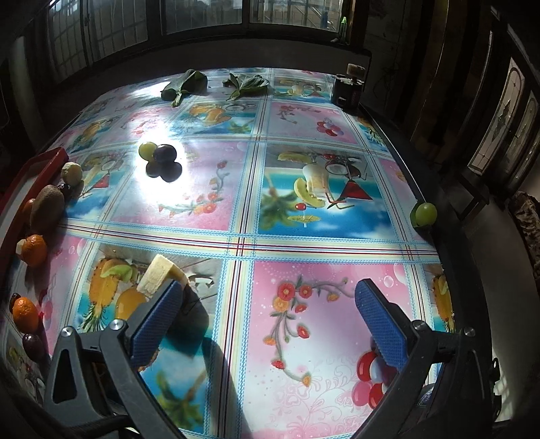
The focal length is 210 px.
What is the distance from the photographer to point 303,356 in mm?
103

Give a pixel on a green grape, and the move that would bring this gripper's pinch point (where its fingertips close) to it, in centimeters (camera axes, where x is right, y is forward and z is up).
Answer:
[425,213], offset (14.5, 2.2, 4.5)

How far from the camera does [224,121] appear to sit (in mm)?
269

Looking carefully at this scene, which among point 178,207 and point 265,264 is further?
point 178,207

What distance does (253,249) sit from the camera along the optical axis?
0.15 m

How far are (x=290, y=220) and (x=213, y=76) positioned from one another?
1.461 ft

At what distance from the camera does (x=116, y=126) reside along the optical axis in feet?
0.92

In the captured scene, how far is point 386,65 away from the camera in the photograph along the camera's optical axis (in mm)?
836

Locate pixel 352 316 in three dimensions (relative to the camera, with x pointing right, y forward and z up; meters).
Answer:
(0.056, 0.118, -0.061)

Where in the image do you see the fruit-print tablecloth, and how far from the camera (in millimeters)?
(236, 209), 169 millimeters

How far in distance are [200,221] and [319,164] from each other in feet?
0.44

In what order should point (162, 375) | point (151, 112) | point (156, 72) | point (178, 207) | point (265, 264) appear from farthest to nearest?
point (156, 72) → point (151, 112) → point (178, 207) → point (265, 264) → point (162, 375)

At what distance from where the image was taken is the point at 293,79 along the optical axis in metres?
0.39

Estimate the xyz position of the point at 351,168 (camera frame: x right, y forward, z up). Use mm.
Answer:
(93, 212, 60)

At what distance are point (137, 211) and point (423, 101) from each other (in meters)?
1.31

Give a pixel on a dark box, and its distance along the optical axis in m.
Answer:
[348,89], 0.301 m

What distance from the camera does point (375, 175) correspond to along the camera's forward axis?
20.9 cm

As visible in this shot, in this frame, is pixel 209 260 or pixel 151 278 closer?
pixel 151 278

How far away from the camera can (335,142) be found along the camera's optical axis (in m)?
0.24

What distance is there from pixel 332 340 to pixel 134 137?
341mm

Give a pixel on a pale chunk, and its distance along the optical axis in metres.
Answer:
(156, 275), 0.105 metres
